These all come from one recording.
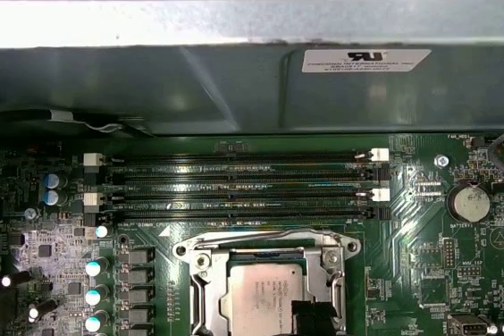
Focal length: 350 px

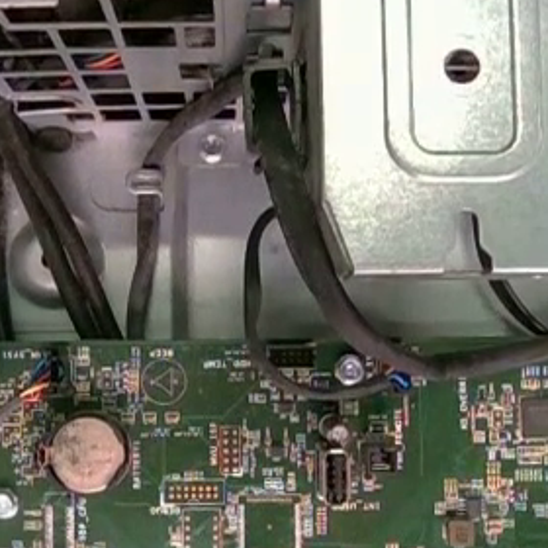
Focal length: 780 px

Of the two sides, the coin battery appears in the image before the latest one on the right.
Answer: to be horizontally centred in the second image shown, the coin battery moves right.
